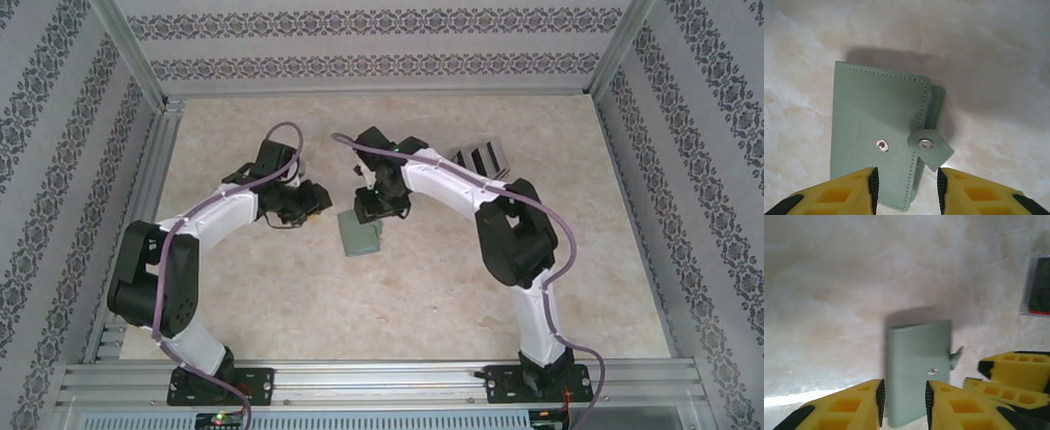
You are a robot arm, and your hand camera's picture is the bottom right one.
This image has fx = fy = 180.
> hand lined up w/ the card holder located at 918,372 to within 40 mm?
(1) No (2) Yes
1
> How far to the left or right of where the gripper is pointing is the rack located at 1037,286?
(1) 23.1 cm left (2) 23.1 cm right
2
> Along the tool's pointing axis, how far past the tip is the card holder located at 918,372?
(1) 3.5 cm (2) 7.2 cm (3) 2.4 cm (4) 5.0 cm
2
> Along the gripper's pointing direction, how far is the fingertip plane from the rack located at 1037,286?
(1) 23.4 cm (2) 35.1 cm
1
